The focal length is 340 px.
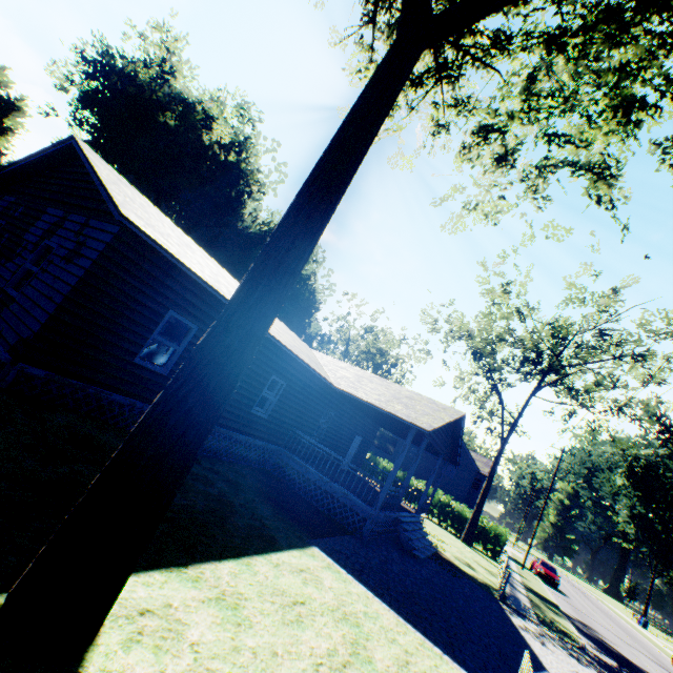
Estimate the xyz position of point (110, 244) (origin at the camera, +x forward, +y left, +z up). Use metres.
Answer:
(7.38, 4.95, 2.02)

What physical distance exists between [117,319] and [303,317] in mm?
43388

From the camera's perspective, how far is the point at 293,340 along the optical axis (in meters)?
16.2

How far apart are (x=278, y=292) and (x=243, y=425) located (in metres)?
9.58

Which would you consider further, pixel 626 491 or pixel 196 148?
pixel 626 491

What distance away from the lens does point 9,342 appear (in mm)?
7059

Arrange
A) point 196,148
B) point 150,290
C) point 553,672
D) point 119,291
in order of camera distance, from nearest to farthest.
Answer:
1. point 119,291
2. point 150,290
3. point 553,672
4. point 196,148

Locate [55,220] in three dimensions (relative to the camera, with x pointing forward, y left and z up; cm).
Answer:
(927, 775, 320)

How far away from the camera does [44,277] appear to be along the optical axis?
7.85 meters

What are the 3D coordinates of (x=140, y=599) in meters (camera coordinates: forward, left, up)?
(4.19, 2.44, -3.28)

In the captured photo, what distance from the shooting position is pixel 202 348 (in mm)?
3832

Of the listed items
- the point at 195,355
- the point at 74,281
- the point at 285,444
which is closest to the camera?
the point at 195,355

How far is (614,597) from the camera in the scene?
7338 cm

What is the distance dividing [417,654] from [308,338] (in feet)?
165

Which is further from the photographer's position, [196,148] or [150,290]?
[196,148]

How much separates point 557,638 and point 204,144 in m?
40.8

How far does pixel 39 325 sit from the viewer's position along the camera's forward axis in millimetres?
6875

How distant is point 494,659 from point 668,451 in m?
65.3

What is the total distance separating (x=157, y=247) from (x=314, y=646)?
7620mm

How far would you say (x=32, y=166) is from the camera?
11.7 meters

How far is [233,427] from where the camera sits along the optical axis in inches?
478

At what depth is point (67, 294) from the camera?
23.1ft
